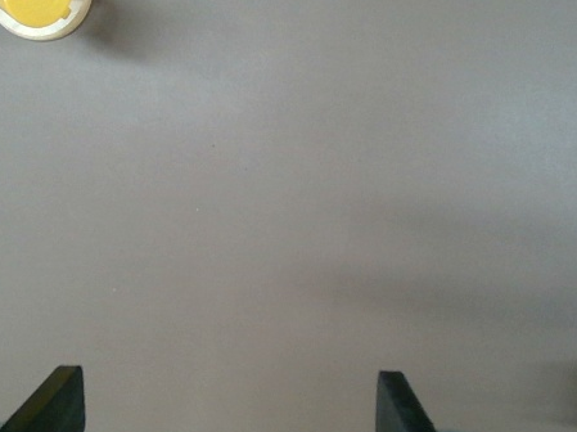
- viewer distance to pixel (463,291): 638 mm
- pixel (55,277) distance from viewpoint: 636 mm
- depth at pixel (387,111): 601 mm
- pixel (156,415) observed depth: 667 mm
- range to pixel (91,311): 643 mm
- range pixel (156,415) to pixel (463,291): 437 mm
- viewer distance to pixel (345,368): 655 mm
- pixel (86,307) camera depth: 642 mm
